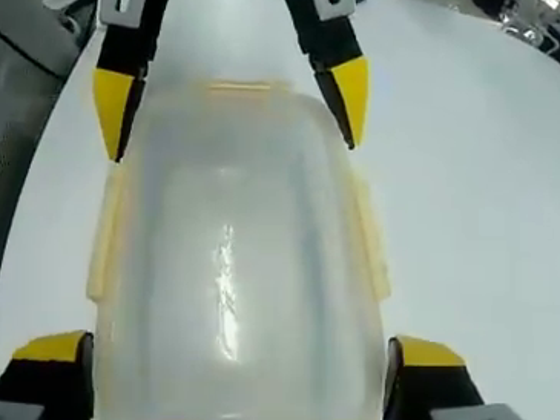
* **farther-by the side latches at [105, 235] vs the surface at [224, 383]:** 1.6 in
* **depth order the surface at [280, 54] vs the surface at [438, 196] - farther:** The surface at [280, 54]
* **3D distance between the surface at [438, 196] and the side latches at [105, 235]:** 10.1 in
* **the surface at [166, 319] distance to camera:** 5.9 in
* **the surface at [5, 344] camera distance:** 5.3 in
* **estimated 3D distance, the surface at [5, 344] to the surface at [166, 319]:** 4.6 in
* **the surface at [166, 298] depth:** 6.1 in
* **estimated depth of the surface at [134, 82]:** 5.2 in
